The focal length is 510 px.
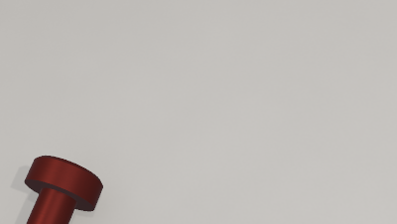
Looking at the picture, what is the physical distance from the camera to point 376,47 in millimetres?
174

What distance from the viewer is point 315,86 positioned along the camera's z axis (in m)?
0.170

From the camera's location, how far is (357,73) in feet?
0.558

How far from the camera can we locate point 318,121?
163 millimetres

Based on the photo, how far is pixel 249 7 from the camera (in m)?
0.188

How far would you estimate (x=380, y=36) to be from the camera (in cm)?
17.6

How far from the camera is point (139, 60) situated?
18.2 cm

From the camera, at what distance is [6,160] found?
0.168 meters
